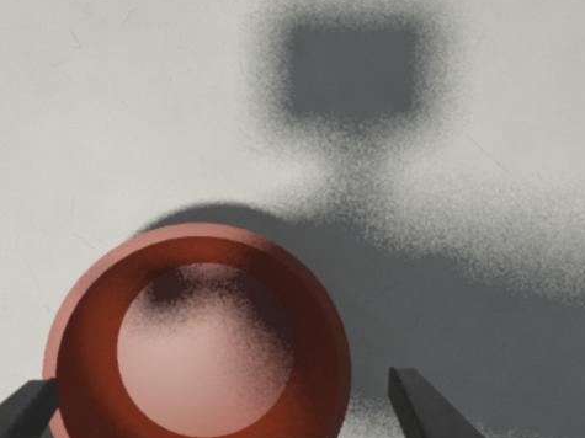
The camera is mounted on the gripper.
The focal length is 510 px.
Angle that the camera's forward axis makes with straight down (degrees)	7
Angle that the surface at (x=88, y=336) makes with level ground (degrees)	73
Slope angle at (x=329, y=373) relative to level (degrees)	84
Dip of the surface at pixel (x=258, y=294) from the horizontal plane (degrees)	0
